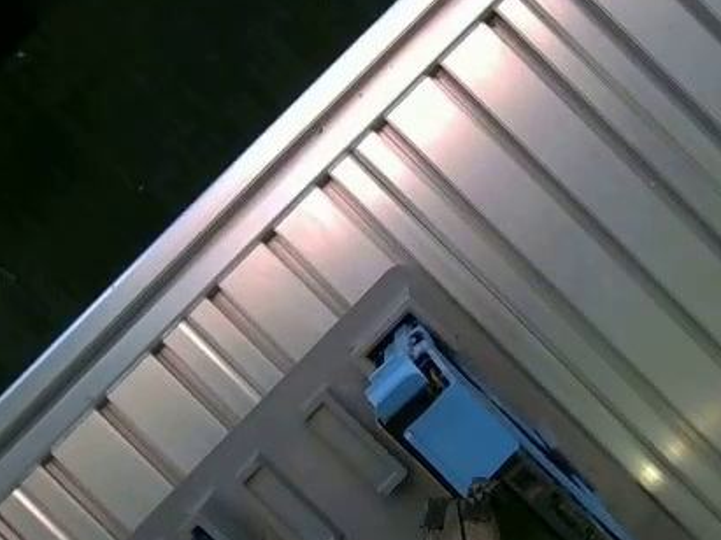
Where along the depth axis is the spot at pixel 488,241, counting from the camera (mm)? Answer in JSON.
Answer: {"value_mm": 349}
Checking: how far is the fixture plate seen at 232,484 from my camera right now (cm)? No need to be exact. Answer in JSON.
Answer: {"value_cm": 35}
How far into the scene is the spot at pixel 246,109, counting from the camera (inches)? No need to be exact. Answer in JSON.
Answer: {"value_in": 44}
